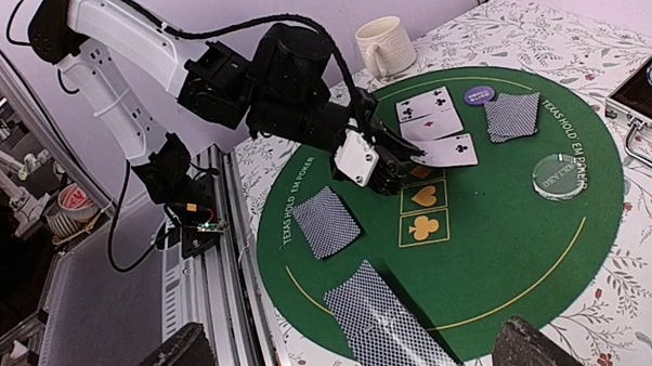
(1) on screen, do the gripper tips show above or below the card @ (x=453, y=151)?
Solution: below
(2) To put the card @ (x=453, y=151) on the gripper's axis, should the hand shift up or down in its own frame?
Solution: down
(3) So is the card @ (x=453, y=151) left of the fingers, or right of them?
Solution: right
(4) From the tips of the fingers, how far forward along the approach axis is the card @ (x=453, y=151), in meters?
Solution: 0.357 meters
